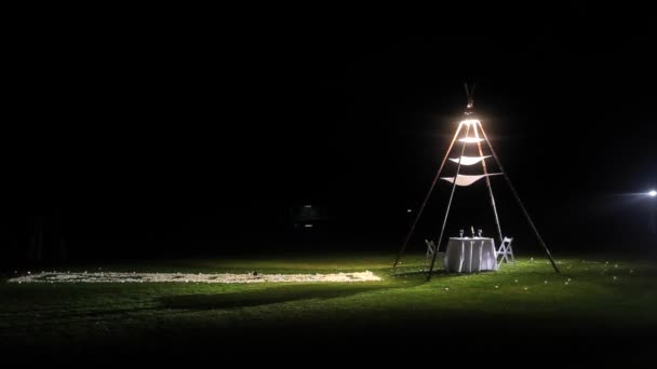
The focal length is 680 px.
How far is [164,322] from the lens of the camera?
31.0ft

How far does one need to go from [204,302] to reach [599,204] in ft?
112

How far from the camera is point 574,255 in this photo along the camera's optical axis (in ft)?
72.2

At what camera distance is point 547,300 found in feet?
37.2

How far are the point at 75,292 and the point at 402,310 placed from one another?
6.53m

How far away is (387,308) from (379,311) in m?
0.37

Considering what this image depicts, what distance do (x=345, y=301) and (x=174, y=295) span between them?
11.2 feet

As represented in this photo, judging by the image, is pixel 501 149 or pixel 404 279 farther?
pixel 501 149

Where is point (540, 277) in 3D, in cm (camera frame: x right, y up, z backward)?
(460, -202, -1472)

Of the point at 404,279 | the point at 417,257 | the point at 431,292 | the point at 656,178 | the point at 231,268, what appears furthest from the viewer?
the point at 656,178

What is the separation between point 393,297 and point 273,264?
9.16 m

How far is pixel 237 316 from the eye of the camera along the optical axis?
32.5 ft

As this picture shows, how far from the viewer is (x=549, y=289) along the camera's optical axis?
12742mm

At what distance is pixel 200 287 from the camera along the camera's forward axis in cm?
1398

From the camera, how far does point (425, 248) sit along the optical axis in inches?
1101

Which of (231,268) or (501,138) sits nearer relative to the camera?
(231,268)

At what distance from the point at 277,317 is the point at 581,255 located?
15.1m

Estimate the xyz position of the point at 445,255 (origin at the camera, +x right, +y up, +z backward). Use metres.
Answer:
(2.89, -1.75, -16.77)

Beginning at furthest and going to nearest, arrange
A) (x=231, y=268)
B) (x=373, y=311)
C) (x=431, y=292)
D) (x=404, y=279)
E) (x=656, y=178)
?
(x=656, y=178) > (x=231, y=268) > (x=404, y=279) > (x=431, y=292) > (x=373, y=311)

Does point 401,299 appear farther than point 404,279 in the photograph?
No

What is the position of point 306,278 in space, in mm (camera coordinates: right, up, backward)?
(-508, -2170, -15594)

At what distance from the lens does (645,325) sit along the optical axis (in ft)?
29.0

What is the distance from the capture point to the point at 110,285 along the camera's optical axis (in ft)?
47.0
